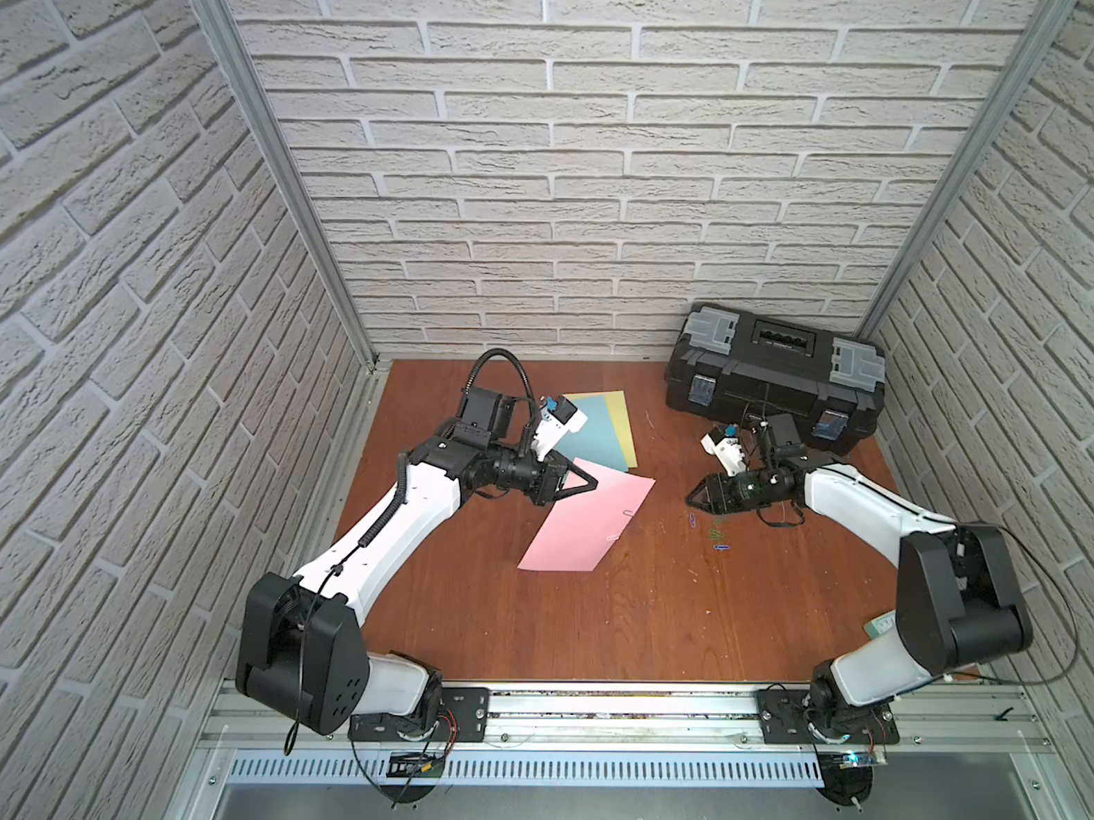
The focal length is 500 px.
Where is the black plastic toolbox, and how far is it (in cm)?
(835, 381), 95.2 cm
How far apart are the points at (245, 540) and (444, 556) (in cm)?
31.9
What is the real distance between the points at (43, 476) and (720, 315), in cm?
103.8
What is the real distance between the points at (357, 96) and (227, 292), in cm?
38.0
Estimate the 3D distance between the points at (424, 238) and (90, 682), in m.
0.831
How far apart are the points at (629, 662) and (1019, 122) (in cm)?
105.0
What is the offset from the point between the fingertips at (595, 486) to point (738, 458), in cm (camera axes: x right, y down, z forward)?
24.1, -3.2, 9.4
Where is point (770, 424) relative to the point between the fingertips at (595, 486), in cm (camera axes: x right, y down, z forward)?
26.0, -9.2, 0.2
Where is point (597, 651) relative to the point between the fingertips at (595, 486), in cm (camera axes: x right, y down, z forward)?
0.5, 28.0, 7.2
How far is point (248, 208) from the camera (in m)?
0.825
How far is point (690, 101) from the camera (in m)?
0.825
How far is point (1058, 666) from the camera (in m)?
0.720
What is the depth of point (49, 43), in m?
0.509
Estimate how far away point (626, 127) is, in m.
0.859
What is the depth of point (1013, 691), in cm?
79.7
